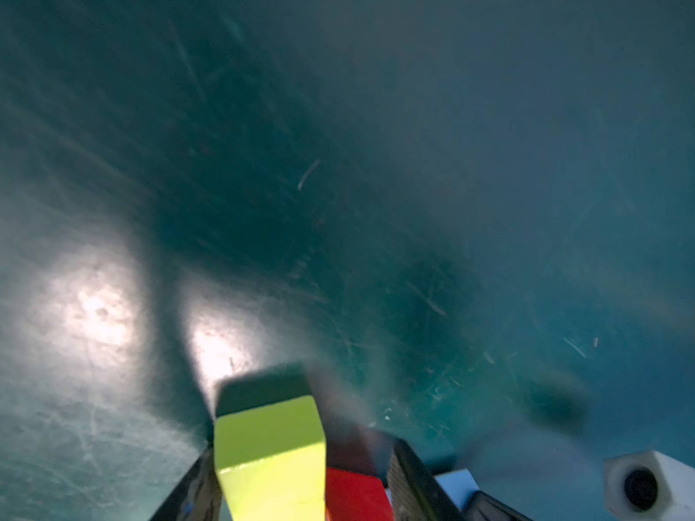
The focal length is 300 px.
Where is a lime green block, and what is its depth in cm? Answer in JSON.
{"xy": [271, 438], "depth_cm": 8.1}
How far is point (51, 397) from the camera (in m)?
0.070
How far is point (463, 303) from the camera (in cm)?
8.8
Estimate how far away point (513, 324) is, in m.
0.098
